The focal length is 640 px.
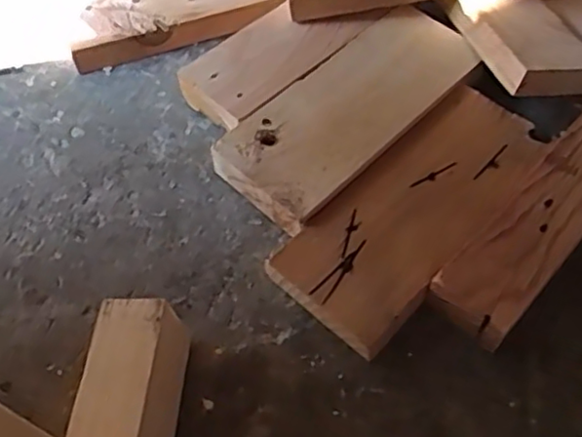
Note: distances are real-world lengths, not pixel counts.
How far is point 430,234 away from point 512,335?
0.076 meters

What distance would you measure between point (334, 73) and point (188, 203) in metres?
0.138

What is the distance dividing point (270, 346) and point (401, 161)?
0.486ft

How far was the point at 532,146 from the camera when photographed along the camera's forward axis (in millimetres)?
422

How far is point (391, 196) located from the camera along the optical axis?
40.3 cm

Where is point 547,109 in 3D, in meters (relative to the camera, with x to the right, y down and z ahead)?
(0.191, -0.081, 0.469)

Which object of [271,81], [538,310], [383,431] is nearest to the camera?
[383,431]

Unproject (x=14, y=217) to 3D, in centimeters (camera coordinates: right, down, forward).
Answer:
(-18.1, -0.1, 42.4)

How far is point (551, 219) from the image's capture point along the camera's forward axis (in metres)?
0.379

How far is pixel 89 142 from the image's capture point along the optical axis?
0.460 metres

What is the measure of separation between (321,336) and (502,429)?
0.112 metres

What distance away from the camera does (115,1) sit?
50.7 cm

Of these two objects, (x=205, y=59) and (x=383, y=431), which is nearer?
(x=383, y=431)

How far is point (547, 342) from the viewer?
14.67 inches

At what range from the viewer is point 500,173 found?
411 mm

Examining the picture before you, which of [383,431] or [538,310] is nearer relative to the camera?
[383,431]

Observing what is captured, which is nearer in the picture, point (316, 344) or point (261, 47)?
point (316, 344)

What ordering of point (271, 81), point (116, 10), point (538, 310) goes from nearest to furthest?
point (538, 310) < point (271, 81) < point (116, 10)

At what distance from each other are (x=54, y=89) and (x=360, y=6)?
0.778 feet

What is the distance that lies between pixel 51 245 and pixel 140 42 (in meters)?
0.176

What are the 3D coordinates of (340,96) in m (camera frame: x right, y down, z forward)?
(0.035, -0.085, 0.441)

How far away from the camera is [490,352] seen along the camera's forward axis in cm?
36.6

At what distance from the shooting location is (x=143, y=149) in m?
0.453
